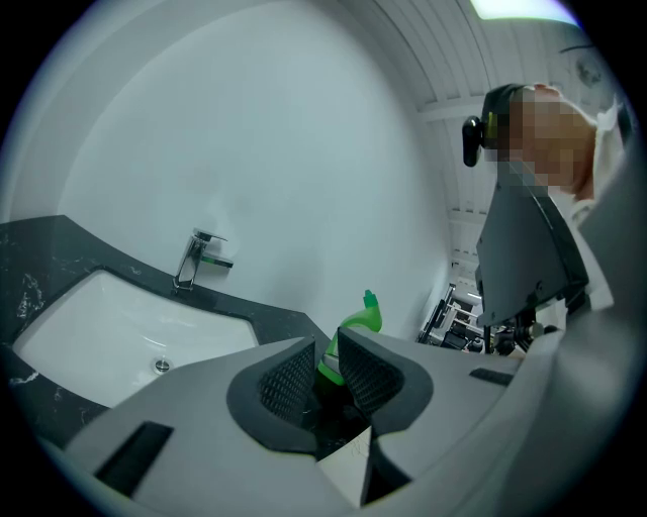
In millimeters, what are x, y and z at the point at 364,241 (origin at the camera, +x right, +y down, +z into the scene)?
(222, -83, 842)

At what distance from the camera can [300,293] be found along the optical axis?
0.661 m

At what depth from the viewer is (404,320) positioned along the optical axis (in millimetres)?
1766

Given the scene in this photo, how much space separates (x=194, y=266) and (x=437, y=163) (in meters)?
2.251

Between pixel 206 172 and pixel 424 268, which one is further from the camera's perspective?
pixel 424 268

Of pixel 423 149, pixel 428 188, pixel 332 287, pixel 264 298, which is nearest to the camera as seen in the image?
pixel 264 298

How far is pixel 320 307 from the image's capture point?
0.761 meters

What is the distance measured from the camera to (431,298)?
2.547 metres

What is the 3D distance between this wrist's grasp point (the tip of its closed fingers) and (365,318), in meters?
0.243

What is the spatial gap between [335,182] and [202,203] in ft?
1.666

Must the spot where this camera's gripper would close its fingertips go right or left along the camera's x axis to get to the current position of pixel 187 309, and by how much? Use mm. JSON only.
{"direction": "left", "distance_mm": 352}

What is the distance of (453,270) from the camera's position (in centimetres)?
382.1

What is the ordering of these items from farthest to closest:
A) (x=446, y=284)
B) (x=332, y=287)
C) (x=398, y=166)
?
1. (x=446, y=284)
2. (x=398, y=166)
3. (x=332, y=287)

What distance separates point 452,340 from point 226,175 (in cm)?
388.3

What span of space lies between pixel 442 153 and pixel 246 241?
2.186 m

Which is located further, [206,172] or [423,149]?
[423,149]

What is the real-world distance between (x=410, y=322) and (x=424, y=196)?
1.785 m

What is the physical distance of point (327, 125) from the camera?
0.522 m

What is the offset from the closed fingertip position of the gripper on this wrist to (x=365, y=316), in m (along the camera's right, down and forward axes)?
(0.083, 0.082, 0.213)

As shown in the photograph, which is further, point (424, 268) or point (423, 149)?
point (424, 268)

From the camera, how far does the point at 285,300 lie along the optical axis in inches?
24.41

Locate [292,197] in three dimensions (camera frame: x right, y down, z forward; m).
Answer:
(-0.118, -0.217, 0.531)

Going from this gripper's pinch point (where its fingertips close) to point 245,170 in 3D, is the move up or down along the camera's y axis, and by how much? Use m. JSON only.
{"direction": "up", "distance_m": 0.324}

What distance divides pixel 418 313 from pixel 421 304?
0.175 metres

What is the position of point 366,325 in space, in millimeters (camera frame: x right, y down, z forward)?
(92, 154, 317)

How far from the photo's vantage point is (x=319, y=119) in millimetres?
496

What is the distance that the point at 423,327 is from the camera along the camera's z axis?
9.351 ft
